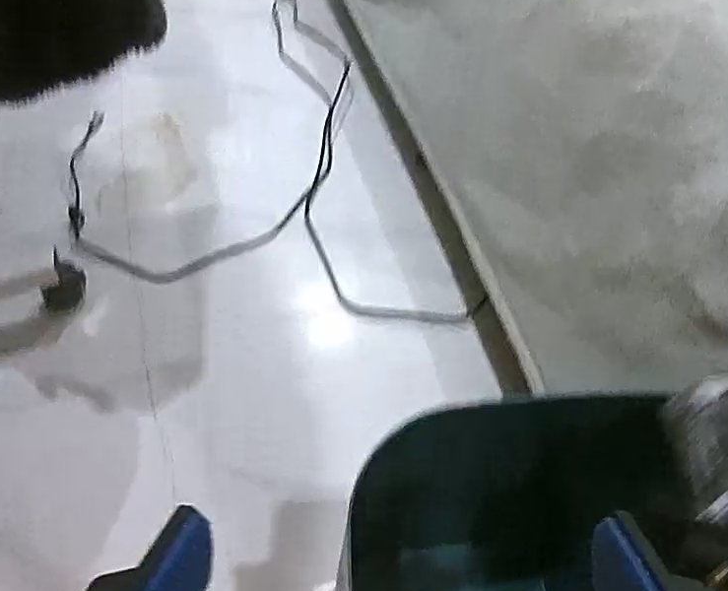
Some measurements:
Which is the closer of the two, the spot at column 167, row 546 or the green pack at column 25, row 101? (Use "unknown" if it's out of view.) unknown
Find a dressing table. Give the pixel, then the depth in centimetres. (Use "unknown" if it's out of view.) unknown
What's the camera depth reading for the white floor at column 208, row 346? Give it in centimetres. (Use "unknown" if it's out of view.) 57.4cm
please estimate depth for the spot at column 317, row 378
Give it in centimetres. 57.0cm
